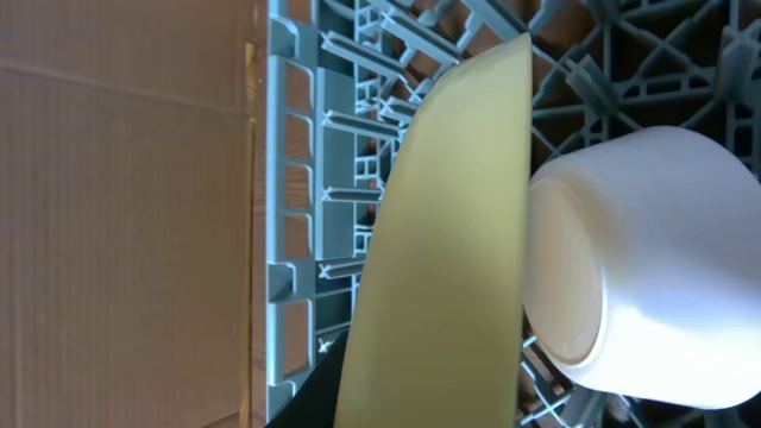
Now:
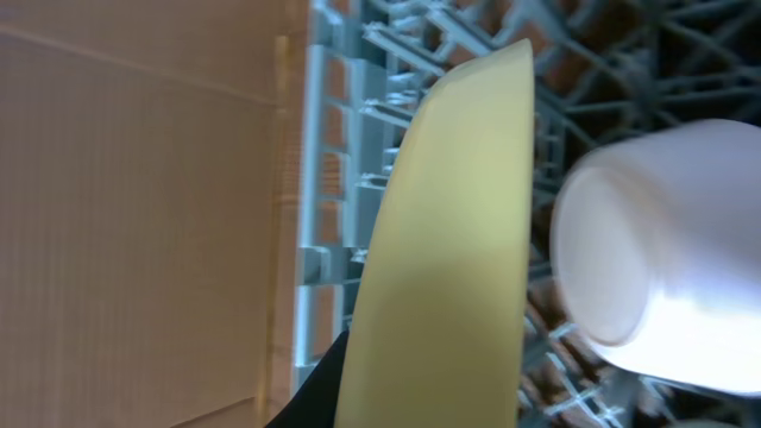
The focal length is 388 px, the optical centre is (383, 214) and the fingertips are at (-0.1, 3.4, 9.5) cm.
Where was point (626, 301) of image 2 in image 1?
[585, 316]
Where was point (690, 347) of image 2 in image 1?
[646, 364]
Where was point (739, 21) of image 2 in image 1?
[688, 22]
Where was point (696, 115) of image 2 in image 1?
[654, 117]
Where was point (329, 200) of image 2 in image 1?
[295, 214]
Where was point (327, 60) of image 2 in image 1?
[286, 70]
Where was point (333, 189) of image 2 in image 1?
[301, 202]
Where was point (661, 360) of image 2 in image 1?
[620, 377]
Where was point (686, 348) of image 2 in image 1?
[643, 365]
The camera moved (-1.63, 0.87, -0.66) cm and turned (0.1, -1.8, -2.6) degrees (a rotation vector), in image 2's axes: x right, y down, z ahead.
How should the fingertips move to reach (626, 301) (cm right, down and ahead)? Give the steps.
Match in image 1: (585, 316)
Lens distortion: small
With the camera's turn undone = (585, 316) rotated by (-0.1, 1.8, 2.6) degrees = (596, 328)
Disparity in x = 596 − 626 = -30 px
Pixels from centre = 596 − 383 = 213 px
Depth = (focal length × move right − pixels from centre × move ahead) ÷ disparity = (388 × (-1.63) − 213 × (-0.66)) ÷ (-30) = (-632.44 − (-140.58)) ÷ (-30) = -491.86 ÷ (-30) = 16.4 cm
Right of the camera = (x − centre x) × depth ÷ focal length = (626 − 383) × 16.4 ÷ 388 = 10.3 cm
Down from the camera = (y − centre y) × depth ÷ focal length = (301 − 214) × 16.4 ÷ 388 = 3.7 cm
Offset = (right, down, depth) − fingertips = (10.3, 3.7, 16.4) − (-0.1, 3.4, 9.5) = (10.4, 0.3, 6.9) cm
Between the fingers? no
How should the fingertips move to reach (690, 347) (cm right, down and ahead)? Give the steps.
Match in image 1: (646, 364)
Lens distortion: small
With the camera's turn undone = (646, 364) rotated by (-0.1, 1.8, 2.6) degrees = (657, 380)
Disparity in x = 657 − 690 = -33 px
Pixels from centre = 657 − 383 = 274 px
Depth = (focal length × move right − pixels from centre × move ahead) ÷ disparity = (388 × (-1.63) − 274 × (-0.66)) ÷ (-33) = (-632.44 − (-180.84)) ÷ (-33) = -451.6 ÷ (-33) = 13.7 cm
Right of the camera ≈ 11.0 cm
Down from the camera ≈ 4.8 cm
Offset = (right, down, depth) − fingertips = (11.0, 4.8, 13.7) − (-0.1, 3.4, 9.5) = (11.1, 1.4, 4.2) cm
Between the fingers? no
